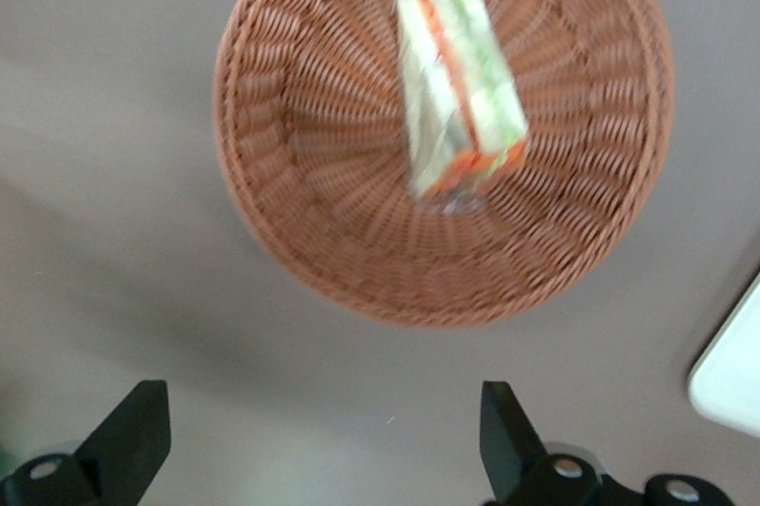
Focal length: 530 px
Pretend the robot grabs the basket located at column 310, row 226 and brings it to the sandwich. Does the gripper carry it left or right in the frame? Right.
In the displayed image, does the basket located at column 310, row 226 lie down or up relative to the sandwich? Down.
